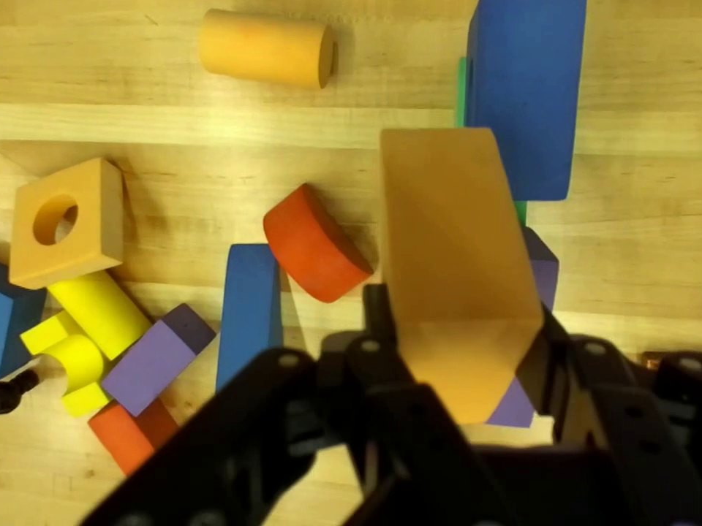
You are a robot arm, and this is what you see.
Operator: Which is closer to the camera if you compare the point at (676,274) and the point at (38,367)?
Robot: the point at (676,274)
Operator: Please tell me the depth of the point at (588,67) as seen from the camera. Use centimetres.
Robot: about 32.5 centimeters
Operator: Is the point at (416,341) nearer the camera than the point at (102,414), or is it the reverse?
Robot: the point at (416,341)
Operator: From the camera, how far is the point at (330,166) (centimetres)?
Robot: about 36.5 centimeters
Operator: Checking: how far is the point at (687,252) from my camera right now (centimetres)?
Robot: about 34.2 centimeters
